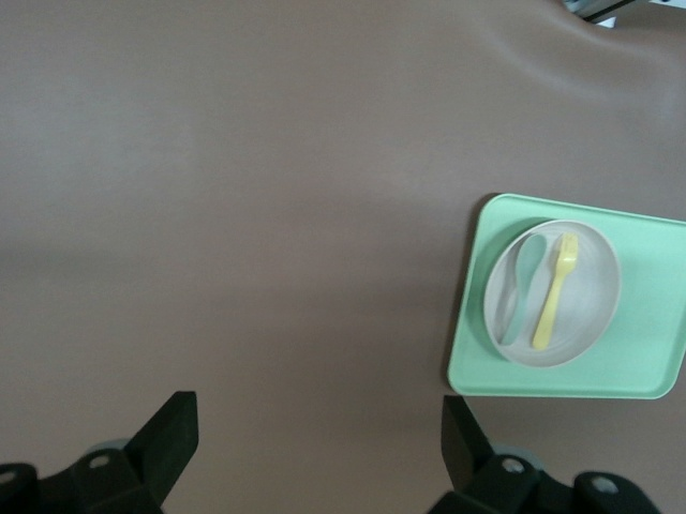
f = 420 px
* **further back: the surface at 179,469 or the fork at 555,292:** the fork at 555,292
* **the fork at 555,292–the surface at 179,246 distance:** 46 cm
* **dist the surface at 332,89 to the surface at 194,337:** 31 cm
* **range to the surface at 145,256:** 44 cm
